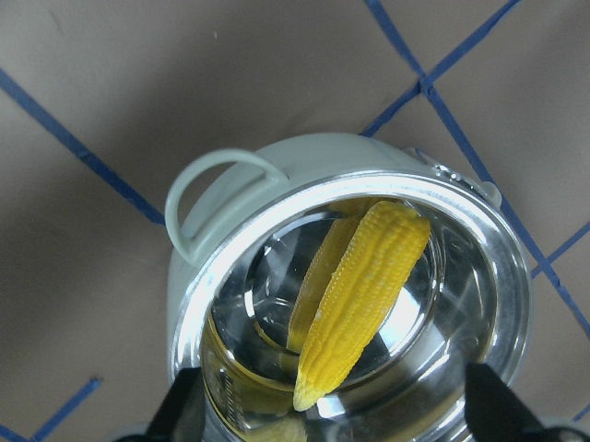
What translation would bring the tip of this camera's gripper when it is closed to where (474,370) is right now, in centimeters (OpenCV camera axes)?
(4.5, -0.9, -2.2)

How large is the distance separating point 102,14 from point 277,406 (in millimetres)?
310

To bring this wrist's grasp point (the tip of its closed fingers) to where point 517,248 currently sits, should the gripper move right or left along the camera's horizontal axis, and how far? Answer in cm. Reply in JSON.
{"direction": "right", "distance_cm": 12.6}

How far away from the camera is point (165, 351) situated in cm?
38.7

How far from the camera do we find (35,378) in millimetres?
368

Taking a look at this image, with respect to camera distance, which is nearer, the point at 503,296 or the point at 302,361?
the point at 503,296

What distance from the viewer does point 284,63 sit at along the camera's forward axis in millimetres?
328

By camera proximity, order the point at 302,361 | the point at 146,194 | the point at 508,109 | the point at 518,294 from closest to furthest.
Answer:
the point at 518,294 < the point at 302,361 < the point at 146,194 < the point at 508,109

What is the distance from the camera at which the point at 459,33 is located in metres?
0.349

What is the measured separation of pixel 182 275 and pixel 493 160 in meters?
0.302

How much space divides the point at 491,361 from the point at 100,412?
34.1cm

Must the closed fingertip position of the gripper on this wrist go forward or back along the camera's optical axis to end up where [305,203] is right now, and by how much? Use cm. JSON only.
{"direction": "forward", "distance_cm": 6.9}

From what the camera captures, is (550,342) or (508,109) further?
(550,342)

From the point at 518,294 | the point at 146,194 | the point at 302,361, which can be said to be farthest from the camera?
the point at 146,194

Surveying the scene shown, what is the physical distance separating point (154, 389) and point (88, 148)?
22.6 centimetres

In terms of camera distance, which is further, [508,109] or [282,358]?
[508,109]

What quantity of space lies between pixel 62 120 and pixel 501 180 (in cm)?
37.5

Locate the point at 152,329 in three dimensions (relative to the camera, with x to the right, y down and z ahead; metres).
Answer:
(-0.128, 0.094, 0.377)

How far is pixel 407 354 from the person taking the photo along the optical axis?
1.170 feet

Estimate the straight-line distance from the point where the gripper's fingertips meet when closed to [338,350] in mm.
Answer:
141

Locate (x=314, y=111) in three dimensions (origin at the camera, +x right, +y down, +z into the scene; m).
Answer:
(0.014, -0.090, 0.345)

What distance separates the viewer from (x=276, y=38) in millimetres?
321

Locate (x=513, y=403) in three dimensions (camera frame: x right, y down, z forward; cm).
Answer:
(5.9, 5.0, 11.6)

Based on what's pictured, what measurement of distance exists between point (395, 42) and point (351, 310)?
21.4 cm

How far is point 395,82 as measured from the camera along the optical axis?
13.84 inches

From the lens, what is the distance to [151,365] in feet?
1.274

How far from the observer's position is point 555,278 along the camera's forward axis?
0.456m
